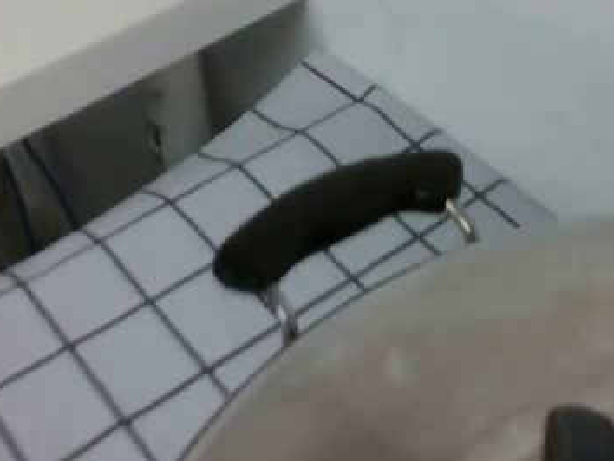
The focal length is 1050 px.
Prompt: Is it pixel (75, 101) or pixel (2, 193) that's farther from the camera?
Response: Pixel (2, 193)

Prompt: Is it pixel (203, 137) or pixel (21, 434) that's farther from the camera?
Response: Pixel (203, 137)

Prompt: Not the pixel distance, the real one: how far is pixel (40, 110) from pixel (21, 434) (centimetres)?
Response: About 15.9 cm

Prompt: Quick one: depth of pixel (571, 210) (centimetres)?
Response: About 52.5 cm

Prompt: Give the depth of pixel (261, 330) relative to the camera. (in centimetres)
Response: About 49.5 cm

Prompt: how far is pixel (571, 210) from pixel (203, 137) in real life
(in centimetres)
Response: About 25.4 cm

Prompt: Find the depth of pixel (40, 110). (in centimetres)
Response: About 52.4 cm

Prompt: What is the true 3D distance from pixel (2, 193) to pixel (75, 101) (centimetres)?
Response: About 63.7 cm

